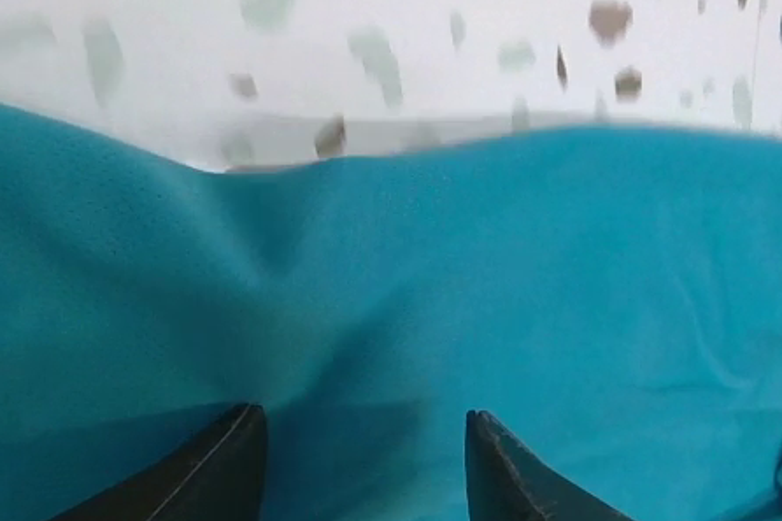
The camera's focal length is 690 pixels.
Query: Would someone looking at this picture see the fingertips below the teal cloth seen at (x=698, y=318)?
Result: Yes.
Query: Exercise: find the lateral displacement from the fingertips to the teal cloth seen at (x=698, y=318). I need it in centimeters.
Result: 11.5 cm right.
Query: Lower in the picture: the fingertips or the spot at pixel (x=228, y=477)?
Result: The spot at pixel (x=228, y=477).
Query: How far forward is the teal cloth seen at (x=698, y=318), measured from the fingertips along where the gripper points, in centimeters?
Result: 7.8 cm.
